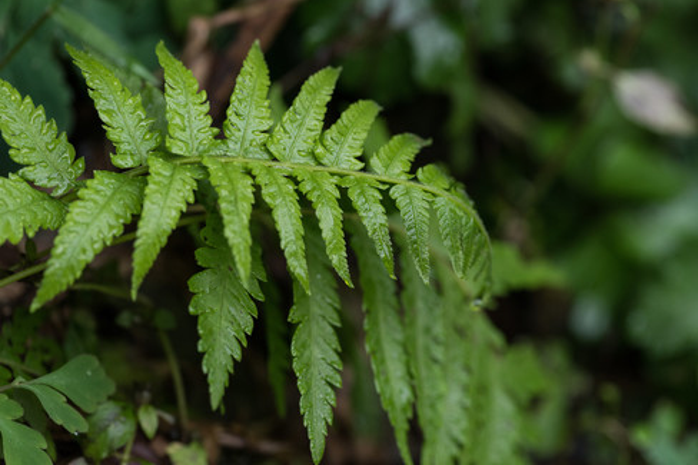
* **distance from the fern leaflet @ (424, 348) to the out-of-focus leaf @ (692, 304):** 9.2 inches
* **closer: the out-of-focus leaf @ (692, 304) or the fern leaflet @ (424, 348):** The fern leaflet
